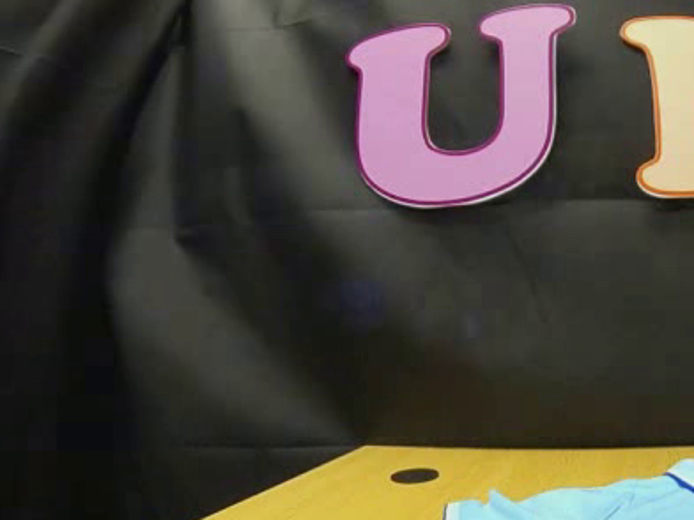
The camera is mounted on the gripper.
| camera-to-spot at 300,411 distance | 75 centimeters |
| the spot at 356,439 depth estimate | 74 centimeters |
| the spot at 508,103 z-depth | 67 centimeters |
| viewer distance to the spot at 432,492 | 50 centimeters |
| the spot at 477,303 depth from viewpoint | 67 centimeters |
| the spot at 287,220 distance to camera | 80 centimeters |
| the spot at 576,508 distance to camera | 38 centimeters |
